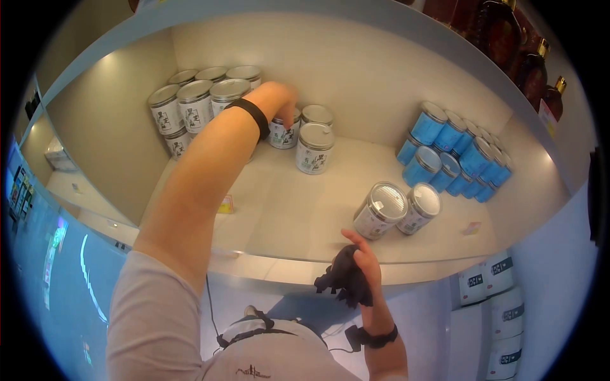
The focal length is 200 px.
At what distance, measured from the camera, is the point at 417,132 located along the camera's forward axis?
1.451 feet

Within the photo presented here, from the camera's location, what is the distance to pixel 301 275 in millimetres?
708

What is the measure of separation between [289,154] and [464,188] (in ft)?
1.802

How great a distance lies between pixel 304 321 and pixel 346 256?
1326 mm

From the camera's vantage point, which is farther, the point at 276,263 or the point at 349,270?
the point at 276,263

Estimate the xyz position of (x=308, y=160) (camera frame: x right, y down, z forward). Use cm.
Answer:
(0.7, -8.3, 43.5)

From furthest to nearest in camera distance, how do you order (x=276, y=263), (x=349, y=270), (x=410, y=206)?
(x=276, y=263) > (x=410, y=206) > (x=349, y=270)

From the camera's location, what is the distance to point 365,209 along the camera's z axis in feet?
1.180

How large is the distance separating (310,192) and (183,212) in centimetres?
31.8

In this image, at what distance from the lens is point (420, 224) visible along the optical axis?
0.370 meters

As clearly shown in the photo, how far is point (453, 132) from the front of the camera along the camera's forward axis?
1.332ft

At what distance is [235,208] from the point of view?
0.407 metres

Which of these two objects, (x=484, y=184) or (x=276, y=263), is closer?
(x=484, y=184)

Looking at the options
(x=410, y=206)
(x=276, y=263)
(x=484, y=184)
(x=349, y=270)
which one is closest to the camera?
(x=349, y=270)

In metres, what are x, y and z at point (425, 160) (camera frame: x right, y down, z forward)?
(0.310, -0.097, 0.432)

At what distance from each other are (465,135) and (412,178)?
0.233m

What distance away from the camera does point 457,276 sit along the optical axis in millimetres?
1431

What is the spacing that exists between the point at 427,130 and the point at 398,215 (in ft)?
0.890

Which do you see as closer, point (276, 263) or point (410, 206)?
point (410, 206)

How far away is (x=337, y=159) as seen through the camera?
50.8 cm

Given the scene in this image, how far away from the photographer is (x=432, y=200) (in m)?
0.353

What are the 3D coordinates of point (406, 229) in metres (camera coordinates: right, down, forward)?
(0.231, 0.072, 0.399)

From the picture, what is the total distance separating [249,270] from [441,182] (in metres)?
0.688
